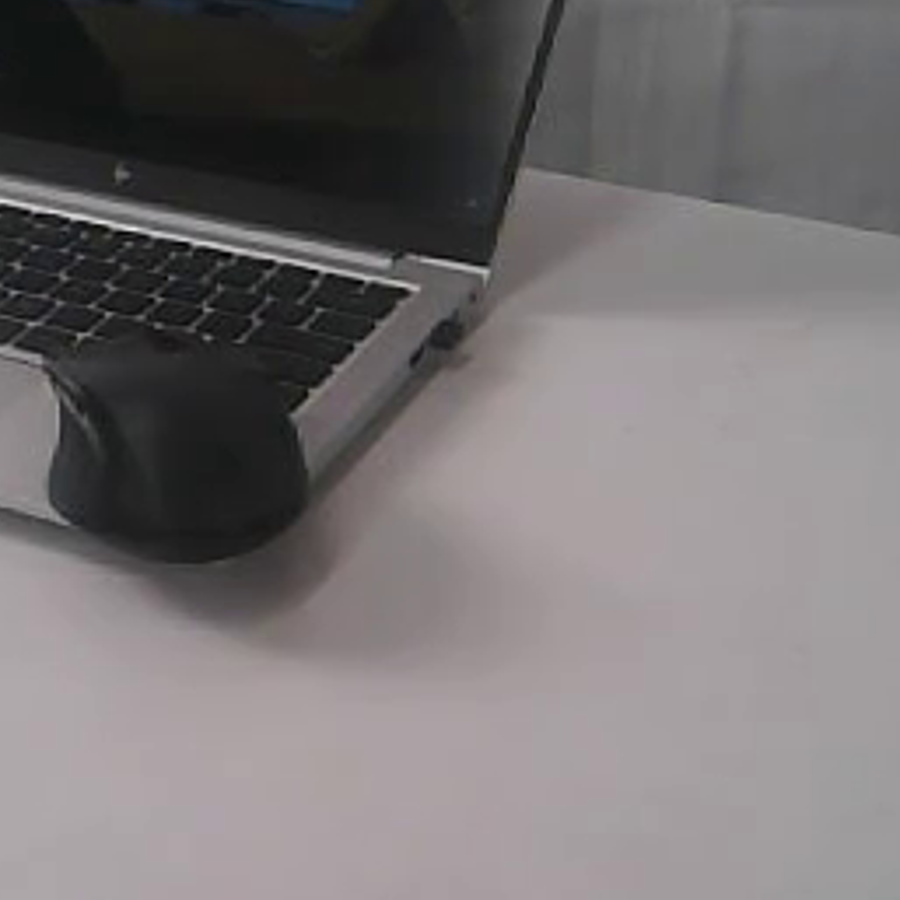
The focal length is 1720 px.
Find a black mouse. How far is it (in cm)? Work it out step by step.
Position in the image: (176, 453)
Opposite edges: (54, 451), (302, 451)
Size in pixels = 302 - 54 = 248 px
Actual size ≈ 6.7 cm
Depth = focal length · actual size / size in pixels = 1720 · 6.7 / 248 = 46.5 cm
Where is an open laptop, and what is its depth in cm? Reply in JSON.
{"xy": [99, 169], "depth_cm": 64.8}
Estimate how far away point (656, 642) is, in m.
0.448
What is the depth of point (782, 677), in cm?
43.8
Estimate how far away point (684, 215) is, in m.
0.708
